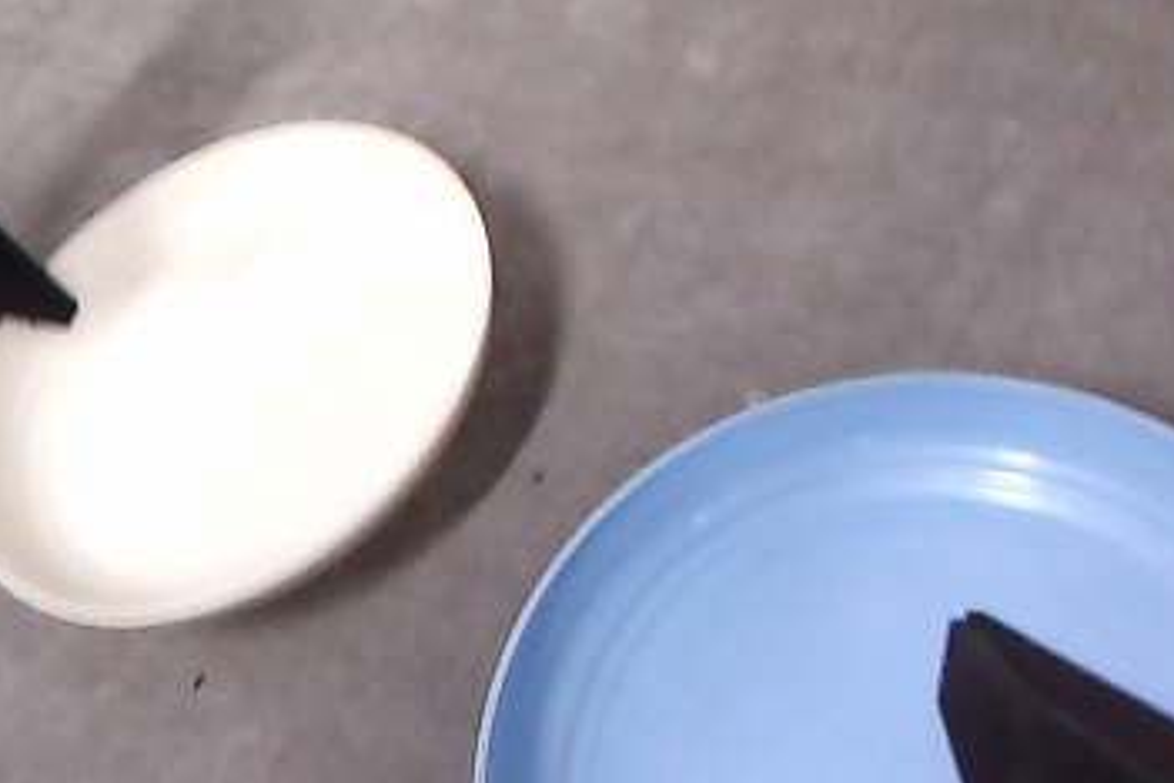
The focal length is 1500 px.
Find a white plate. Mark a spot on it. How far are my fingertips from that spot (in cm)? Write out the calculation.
Where the fingertips would meet: pixel (399, 665), depth ~ 12.3 cm
White plate: pixel (172, 456), depth ~ 50.5 cm
Ahead = object depth - fingertip depth = 50.5 - 12.3 = 38.2 cm
Right of the fingertips ~ -7.3 cm
Down from the fingertips ~ 2.2 cm
Distance = sqrt(ahead**2 + right**2 + down**2) = sqrt(38.2**2 + (-7.3)**2 + 2.2**2) = 39.0 cm
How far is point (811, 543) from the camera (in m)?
0.39
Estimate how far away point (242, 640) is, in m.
0.46
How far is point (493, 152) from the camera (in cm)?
53.8
